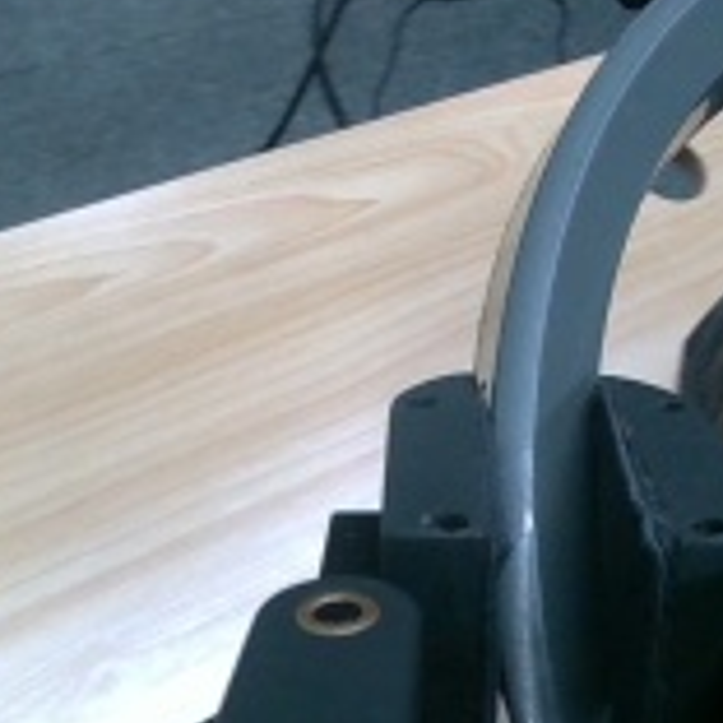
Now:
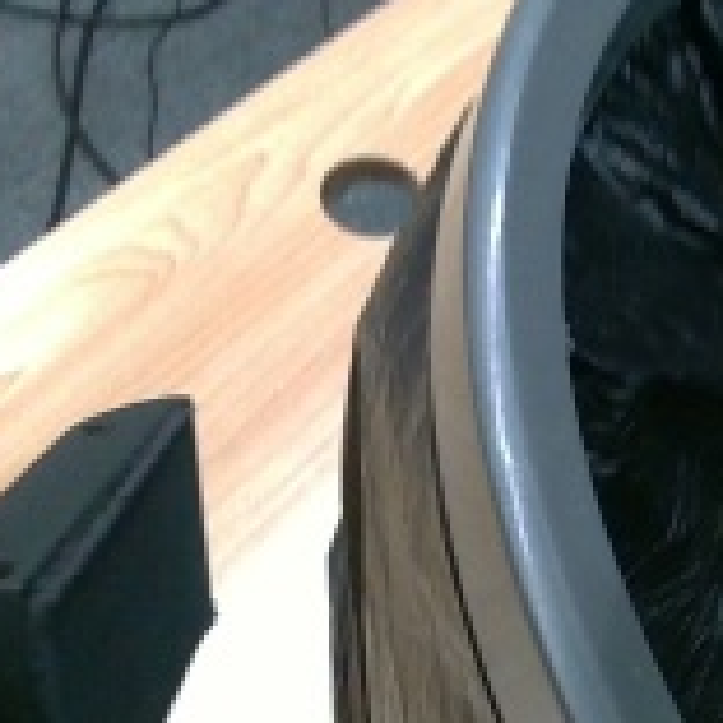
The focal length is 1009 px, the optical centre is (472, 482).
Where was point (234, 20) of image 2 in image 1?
[481, 13]
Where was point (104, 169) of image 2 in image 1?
[334, 102]
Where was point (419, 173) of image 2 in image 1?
[707, 161]
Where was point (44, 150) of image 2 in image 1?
[286, 69]
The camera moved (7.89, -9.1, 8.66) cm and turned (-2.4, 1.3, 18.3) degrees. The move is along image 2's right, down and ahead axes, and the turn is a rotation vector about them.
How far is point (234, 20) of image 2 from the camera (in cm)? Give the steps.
In image 1: (481, 13)
Lens distortion: small
Corrected for the turn = (481, 13) rotated by (2.4, -1.3, -18.3) degrees = (301, -14)
Disparity in x = 301 - 234 = 67 px
Pixels from centre = 301 - 472 = -171 px
Depth = (focal length * move right - pixels from centre * move ahead) / disparity = (1009 * 7.89 - (-171) * 8.66) / 67 = (7961.01 - (-1480.86)) / 67 = 9441.87 / 67 = 140.9 cm
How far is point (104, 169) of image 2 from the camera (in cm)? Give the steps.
In image 1: (334, 102)
Lens distortion: small
Corrected for the turn = (334, 102) rotated by (2.4, -1.3, -18.3) degrees = (187, 120)
Disparity in x = 187 - 104 = 83 px
Pixels from centre = 187 - 472 = -285 px
Depth = (focal length * move right - pixels from centre * move ahead) / disparity = (1009 * 7.89 - (-285) * 8.66) / 83 = (7961.01 - (-2468.1)) / 83 = 10429.11 / 83 = 125.7 cm
